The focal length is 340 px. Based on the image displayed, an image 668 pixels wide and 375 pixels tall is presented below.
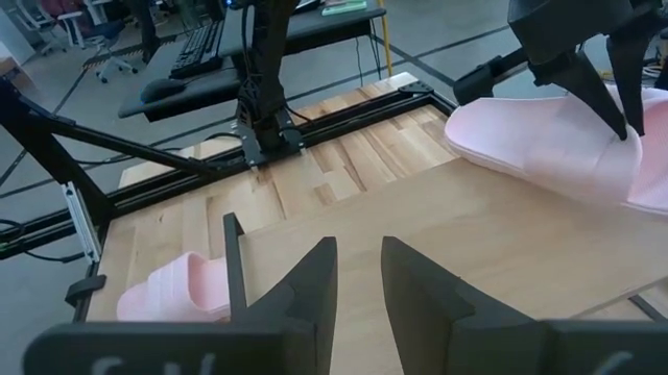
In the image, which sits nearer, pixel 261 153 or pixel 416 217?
pixel 416 217

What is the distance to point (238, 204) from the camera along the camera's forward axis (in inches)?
25.41

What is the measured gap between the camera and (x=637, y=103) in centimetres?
22.7

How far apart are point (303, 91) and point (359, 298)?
2.847 metres

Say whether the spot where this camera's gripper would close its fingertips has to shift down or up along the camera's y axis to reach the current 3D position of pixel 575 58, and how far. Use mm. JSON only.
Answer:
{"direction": "up", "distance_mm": 109}

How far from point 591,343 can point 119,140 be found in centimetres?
72.0

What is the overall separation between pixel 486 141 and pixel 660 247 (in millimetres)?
159

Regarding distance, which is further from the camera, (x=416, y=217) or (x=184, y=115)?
(x=184, y=115)

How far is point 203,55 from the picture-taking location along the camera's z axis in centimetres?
105.9

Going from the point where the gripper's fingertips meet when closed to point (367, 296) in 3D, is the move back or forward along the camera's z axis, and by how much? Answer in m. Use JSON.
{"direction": "forward", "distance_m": 0.177}

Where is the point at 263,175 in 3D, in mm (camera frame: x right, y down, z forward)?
(-142, -31, 698)

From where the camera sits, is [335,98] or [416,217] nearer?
[416,217]

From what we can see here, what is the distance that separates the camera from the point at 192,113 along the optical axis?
256.4 centimetres

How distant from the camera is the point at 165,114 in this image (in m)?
0.958

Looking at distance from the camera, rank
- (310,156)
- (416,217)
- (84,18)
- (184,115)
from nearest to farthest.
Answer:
(416,217) → (310,156) → (184,115) → (84,18)

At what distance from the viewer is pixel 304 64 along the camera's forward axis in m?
3.378

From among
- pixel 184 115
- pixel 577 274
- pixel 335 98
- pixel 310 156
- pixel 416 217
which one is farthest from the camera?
pixel 184 115

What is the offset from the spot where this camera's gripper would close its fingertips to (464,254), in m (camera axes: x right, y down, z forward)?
(0.106, 0.038, 0.188)

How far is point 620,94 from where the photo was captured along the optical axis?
228 millimetres

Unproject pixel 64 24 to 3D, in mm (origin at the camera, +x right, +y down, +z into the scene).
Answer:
(-3608, -2238, 4515)

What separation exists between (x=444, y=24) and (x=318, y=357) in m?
4.167

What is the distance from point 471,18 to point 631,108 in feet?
13.232

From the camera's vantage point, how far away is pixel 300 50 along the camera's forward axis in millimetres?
933

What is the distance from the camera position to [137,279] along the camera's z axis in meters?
0.555

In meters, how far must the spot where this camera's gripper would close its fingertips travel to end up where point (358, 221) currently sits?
0.241

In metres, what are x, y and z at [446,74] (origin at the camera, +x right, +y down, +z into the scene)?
(0.946, -0.969, 2.817)

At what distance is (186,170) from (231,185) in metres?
0.097
